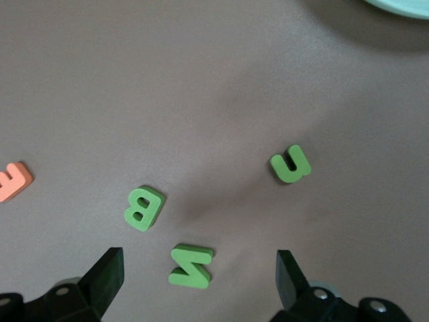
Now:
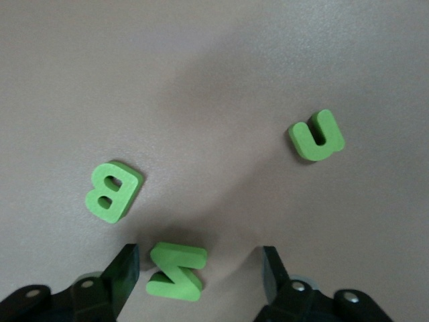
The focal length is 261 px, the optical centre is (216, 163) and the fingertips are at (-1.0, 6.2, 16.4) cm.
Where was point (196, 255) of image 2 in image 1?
[204, 254]
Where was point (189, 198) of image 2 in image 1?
[198, 211]
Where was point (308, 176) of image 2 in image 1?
[286, 193]
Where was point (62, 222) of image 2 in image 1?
[107, 231]
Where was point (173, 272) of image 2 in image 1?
[188, 266]
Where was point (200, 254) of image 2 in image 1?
[207, 253]
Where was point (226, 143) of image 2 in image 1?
[223, 170]
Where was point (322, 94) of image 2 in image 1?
[293, 133]
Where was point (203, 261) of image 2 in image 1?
[209, 259]
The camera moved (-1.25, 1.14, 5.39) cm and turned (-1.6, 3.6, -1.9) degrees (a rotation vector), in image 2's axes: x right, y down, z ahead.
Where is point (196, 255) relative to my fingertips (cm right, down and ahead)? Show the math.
Match in image 1: (204, 254)
Lens distortion: small
Corrected for the turn = (204, 254) rotated by (1.6, -3.6, 1.9) degrees = (185, 246)
Disparity in x = 185 - 196 = -11 px
Pixels from centre = 185 - 216 = -31 px
Depth = (focal length * move right - pixels from centre * move ahead) / disparity = (261 * (-1.25) - (-31) * 5.39) / (-11) = (-326.25 - (-167.09)) / (-11) = -159.16 / (-11) = 14.5 cm
Right of the camera = (x - centre x) * depth / focal length = (196 - 216) * 14.5 / 261 = -1.1 cm
Down from the camera = (y - centre y) * depth / focal length = (255 - 163) * 14.5 / 261 = 5.1 cm
Offset = (right, down, depth) - fingertips = (-1.1, 5.1, 14.5) - (-1.0, 6.2, 16.4) = (-0.1, -1.1, -1.9) cm
Would closing now pinch that exact spot? maybe
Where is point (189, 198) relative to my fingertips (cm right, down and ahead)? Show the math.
Match in image 1: (198, 211)
Lens distortion: small
Corrected for the turn = (198, 211) rotated by (1.6, -3.6, 1.9) degrees = (180, 203)
Disparity in x = 180 - 189 = -9 px, too small to triangulate
Depth ~ 15.1 cm
Right of the camera = (x - centre x) * depth / focal length = (189 - 216) * 15.1 / 261 = -1.6 cm
Down from the camera = (y - centre y) * depth / focal length = (198 - 163) * 15.1 / 261 = 2.0 cm
Offset = (right, down, depth) - fingertips = (-1.6, 2.0, 15.1) - (-1.0, 6.2, 16.4) = (-0.6, -4.2, -1.3) cm
Would closing now pinch that exact spot? no
